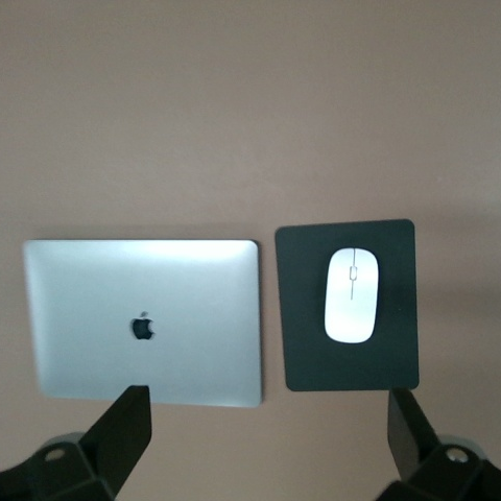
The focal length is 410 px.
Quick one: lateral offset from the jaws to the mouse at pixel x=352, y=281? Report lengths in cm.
right 7.6cm
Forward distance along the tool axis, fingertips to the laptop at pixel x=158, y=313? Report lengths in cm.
34.0cm
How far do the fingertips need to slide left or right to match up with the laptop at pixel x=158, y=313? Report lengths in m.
left 0.161m
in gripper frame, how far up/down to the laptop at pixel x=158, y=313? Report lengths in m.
down 0.041m
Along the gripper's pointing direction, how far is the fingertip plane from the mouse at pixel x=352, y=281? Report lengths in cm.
30.4cm
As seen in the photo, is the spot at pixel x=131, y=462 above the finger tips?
no
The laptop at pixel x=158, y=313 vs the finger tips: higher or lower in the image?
higher
